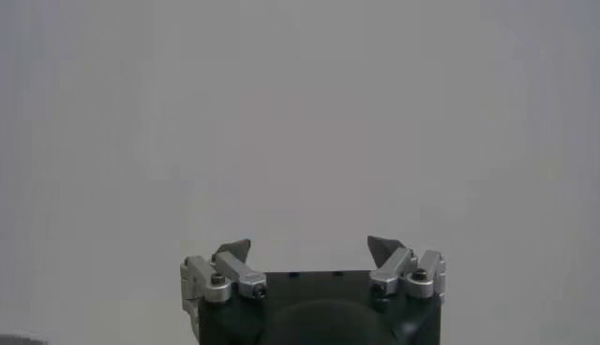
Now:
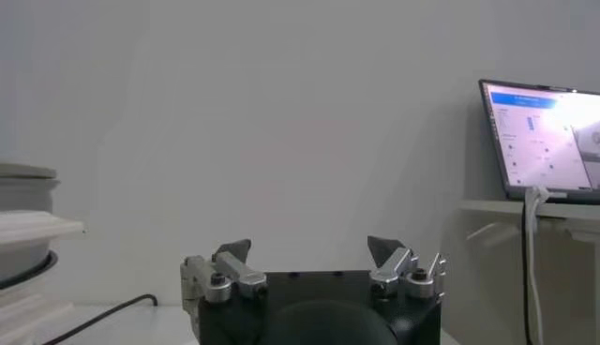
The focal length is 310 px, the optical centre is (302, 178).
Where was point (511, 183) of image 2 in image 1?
out of view
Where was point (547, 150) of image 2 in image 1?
out of view
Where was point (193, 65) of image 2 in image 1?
[324, 173]
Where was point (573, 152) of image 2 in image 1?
out of view
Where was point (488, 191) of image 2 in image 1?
out of view
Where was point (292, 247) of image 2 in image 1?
out of view
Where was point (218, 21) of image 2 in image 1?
[360, 118]
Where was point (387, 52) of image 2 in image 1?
out of view
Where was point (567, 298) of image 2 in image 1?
out of view
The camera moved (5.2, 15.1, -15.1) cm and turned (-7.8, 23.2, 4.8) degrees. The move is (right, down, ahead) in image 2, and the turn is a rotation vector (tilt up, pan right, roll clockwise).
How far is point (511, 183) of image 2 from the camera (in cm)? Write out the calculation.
Same point in image 1: out of view, so can't triangulate
Depth by eye: about 55.0 cm
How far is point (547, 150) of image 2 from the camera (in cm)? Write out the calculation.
Same point in image 1: out of view, so can't triangulate
Depth by eye: about 59.1 cm
